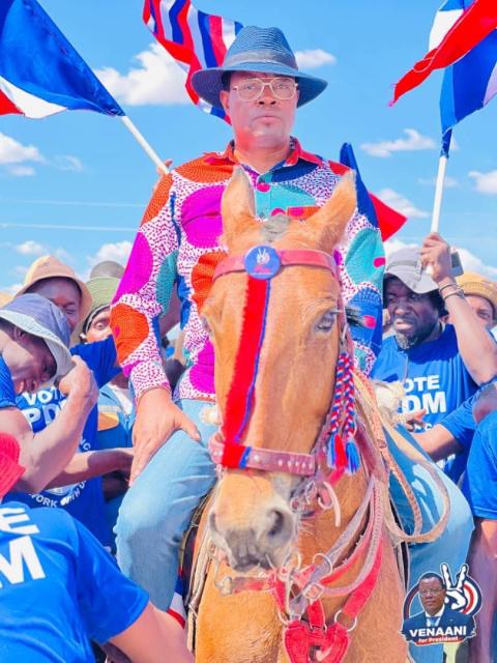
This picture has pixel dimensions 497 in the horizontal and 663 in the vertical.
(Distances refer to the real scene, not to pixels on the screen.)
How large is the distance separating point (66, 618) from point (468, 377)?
4752 millimetres

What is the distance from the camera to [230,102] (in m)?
4.38

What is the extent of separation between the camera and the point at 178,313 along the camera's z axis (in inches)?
228

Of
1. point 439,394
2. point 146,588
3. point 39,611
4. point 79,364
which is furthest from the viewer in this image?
point 439,394

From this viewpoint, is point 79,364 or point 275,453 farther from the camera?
point 79,364

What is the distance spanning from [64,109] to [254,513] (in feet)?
17.7

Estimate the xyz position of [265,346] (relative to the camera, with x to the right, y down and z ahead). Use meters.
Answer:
(0.05, 0.05, 2.55)

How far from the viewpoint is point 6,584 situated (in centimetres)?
239

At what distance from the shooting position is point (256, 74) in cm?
427

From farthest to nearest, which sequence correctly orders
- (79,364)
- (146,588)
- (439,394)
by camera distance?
(439,394), (79,364), (146,588)

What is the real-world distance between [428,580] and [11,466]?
2.12m

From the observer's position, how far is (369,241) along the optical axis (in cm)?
404

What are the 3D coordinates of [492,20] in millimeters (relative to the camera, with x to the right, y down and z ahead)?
(2005, -2559, 6777)

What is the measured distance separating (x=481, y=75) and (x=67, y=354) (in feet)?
15.0

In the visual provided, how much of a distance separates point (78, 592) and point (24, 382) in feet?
7.73

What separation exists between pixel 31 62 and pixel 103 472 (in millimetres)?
3699

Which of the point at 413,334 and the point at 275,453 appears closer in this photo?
the point at 275,453

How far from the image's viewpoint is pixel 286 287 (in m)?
2.68

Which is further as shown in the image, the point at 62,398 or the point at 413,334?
the point at 413,334

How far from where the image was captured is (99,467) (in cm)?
508

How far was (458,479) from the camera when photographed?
20.8 feet

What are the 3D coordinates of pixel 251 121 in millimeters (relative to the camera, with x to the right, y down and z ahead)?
(13, -1077, 4234)

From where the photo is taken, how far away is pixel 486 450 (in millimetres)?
5746
